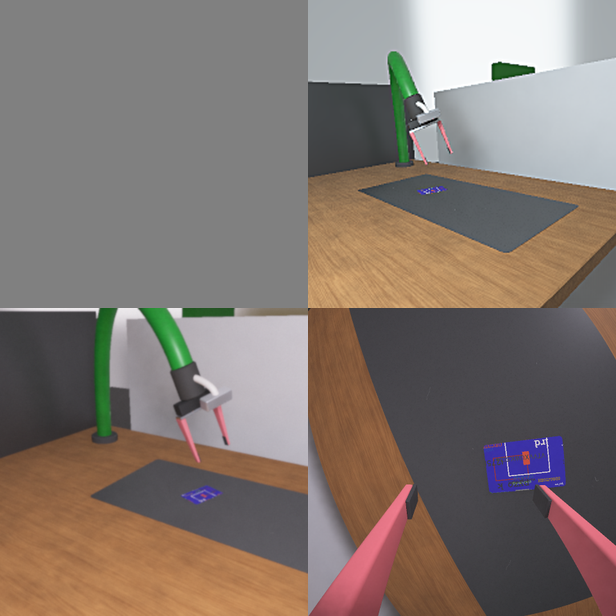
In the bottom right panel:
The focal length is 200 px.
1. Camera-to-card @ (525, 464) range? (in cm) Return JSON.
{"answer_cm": 21.0}
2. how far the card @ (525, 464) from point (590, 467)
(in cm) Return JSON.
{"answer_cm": 7.4}
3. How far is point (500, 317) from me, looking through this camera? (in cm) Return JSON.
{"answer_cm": 19.2}
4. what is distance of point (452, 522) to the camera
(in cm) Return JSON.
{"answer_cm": 24.6}
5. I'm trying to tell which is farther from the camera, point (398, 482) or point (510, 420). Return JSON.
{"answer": "point (398, 482)"}
